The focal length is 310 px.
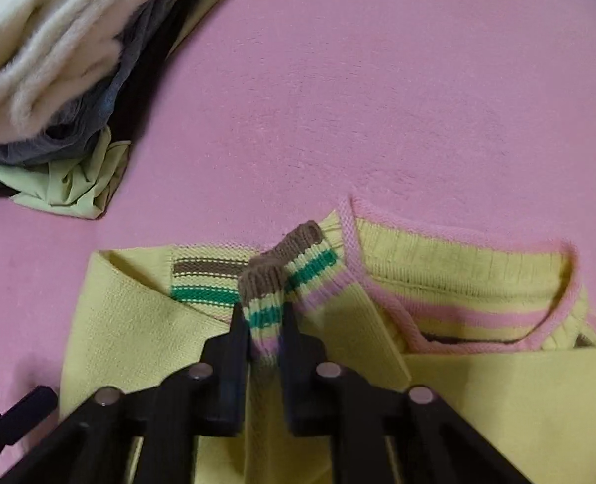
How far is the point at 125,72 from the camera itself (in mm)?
161

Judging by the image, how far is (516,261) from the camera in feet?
0.40

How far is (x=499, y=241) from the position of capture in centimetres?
12.9

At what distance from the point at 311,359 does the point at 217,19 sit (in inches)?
10.39

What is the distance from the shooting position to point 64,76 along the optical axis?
4.61 inches

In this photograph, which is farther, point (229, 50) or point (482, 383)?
point (229, 50)

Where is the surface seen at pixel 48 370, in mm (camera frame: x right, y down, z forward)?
(-171, 94, 145)

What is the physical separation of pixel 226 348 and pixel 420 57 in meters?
0.20

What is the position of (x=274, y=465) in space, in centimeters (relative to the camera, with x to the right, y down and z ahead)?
(-0.6, 8.7, 9.4)

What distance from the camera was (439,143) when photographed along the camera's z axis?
0.15 metres

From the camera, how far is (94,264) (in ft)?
0.42

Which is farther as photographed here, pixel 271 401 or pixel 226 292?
pixel 226 292

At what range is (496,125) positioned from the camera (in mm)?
146

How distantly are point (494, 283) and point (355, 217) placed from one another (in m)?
0.08

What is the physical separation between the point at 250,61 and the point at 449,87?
135mm

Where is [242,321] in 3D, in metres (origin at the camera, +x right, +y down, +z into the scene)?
(-0.019, 0.028, 0.103)

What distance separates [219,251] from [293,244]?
3.8 cm

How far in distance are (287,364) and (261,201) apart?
94 millimetres

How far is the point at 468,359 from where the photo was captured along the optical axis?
0.11 meters

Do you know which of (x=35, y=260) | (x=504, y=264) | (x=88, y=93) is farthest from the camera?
(x=35, y=260)

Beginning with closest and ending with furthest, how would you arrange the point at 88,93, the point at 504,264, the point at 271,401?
the point at 271,401
the point at 504,264
the point at 88,93

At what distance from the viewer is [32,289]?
0.17m

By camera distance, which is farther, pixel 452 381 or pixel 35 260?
pixel 35 260
